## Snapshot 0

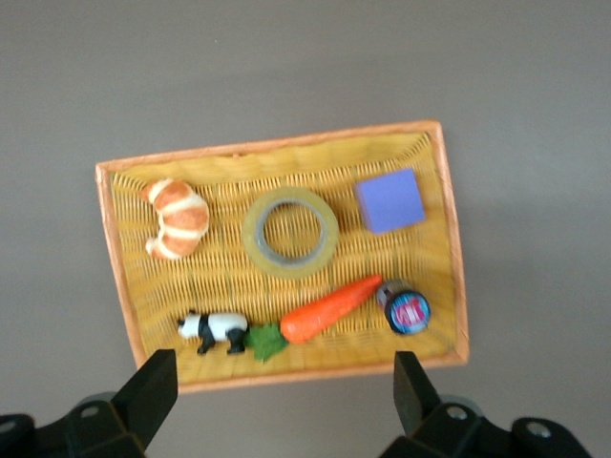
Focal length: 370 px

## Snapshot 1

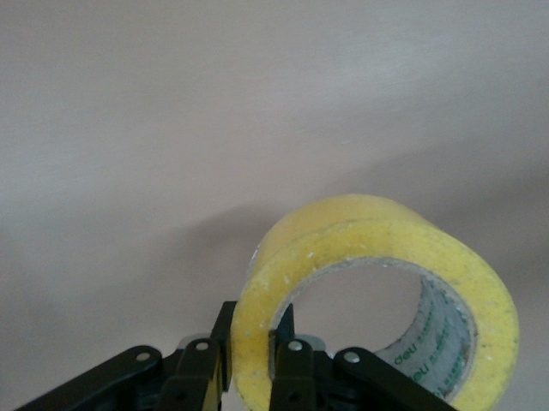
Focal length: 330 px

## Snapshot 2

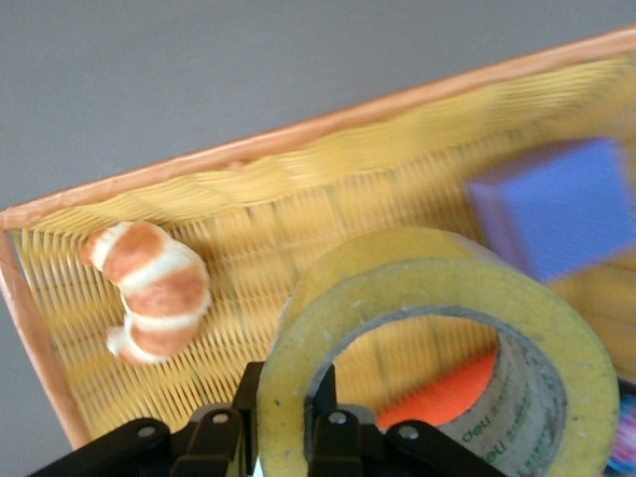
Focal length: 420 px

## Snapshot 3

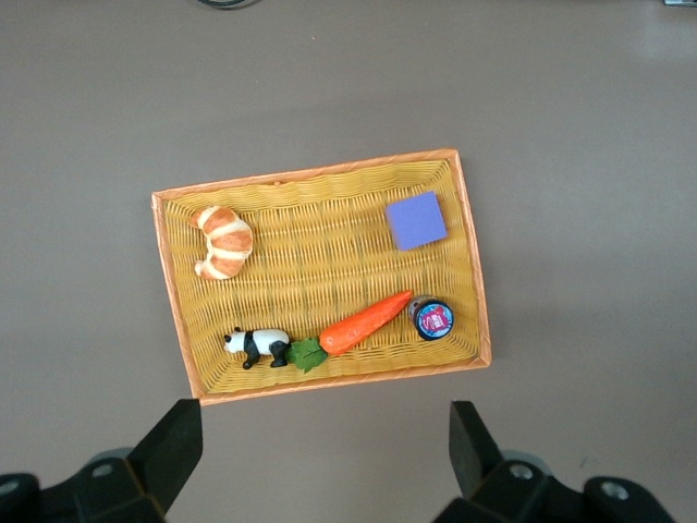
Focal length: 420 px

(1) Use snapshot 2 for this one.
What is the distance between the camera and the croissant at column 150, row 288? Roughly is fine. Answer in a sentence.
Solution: That's 26 cm.
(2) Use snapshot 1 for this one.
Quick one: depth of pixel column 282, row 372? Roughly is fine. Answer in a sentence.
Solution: It's 11 cm away.
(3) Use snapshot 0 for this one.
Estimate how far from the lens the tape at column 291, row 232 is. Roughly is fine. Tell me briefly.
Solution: Roughly 48 cm.
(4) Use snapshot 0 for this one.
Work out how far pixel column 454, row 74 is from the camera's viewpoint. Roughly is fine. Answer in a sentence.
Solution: The camera is 46 cm from pixel column 454, row 74.
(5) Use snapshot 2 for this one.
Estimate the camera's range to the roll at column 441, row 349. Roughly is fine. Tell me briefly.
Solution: Around 30 cm.
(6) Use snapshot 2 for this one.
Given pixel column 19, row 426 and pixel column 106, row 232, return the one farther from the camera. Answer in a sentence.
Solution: Pixel column 19, row 426 is farther.
